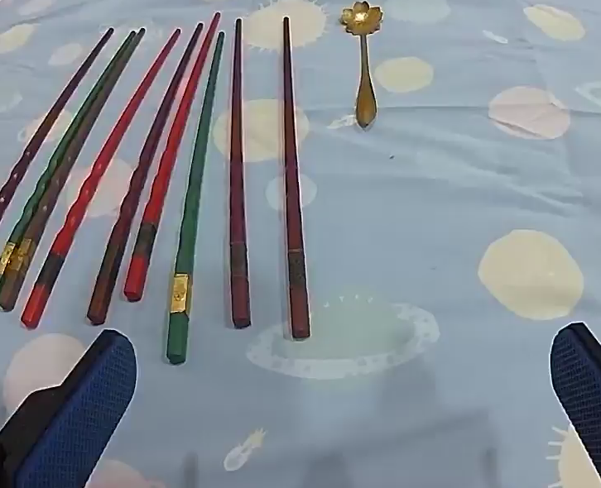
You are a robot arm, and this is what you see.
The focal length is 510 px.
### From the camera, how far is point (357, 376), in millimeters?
Around 194 millimeters.

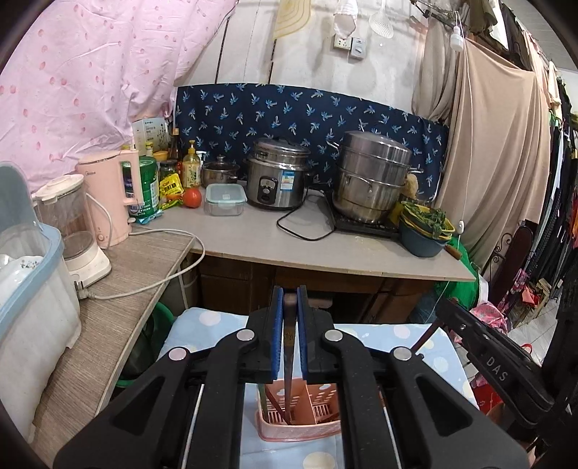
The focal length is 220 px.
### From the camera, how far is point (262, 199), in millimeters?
Around 838 millimeters.

